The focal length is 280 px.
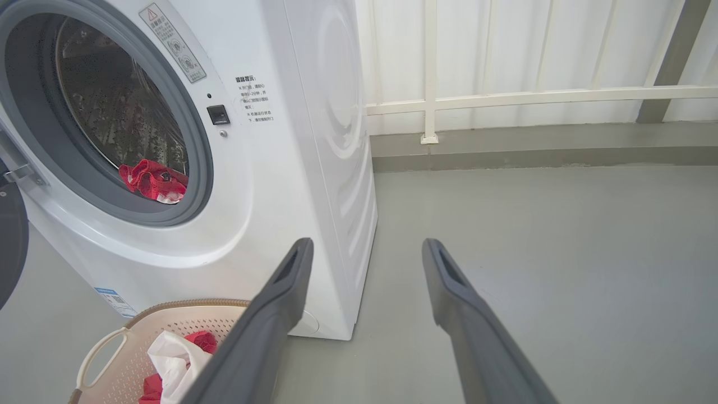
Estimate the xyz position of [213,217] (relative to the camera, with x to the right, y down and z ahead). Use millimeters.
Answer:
(-215, 25, 414)

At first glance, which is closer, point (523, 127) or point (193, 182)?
point (193, 182)

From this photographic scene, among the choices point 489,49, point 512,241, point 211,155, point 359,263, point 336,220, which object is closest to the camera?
point 211,155

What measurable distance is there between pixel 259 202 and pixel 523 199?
0.80 m

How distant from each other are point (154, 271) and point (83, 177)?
0.20 m

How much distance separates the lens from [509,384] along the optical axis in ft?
0.18

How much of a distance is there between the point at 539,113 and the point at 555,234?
0.62 metres

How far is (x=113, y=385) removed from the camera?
0.43 metres

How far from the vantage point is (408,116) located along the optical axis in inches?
43.68

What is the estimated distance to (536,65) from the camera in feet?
3.11

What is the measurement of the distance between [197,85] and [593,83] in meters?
1.23

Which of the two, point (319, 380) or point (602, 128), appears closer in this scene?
point (319, 380)

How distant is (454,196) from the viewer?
2.937 feet

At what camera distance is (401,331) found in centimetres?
53.8

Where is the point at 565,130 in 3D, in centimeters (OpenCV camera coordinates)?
(80.8, -27.3, 103.7)

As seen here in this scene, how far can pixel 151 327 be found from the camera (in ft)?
1.67

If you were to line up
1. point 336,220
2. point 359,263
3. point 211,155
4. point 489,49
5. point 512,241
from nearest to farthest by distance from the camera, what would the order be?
point 211,155
point 336,220
point 359,263
point 512,241
point 489,49

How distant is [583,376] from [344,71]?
628 millimetres

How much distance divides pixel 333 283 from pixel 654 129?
1290 millimetres

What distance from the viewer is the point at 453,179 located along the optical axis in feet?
3.24

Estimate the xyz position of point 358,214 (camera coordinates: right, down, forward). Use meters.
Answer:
(0.005, 0.027, 0.569)

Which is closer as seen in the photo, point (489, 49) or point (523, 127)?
point (489, 49)

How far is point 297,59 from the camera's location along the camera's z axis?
292 mm
